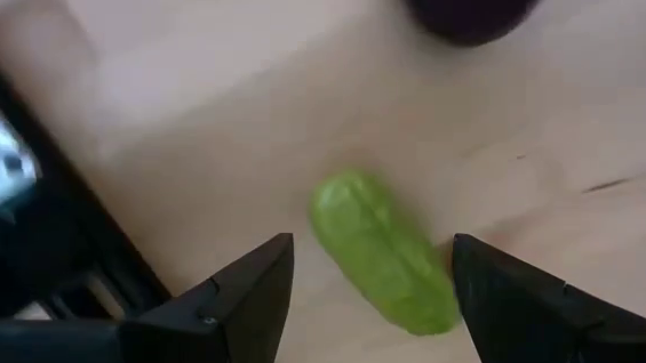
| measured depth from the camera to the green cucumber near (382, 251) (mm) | 195 |
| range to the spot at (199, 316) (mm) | 61 |
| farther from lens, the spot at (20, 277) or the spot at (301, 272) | spot at (301, 272) |
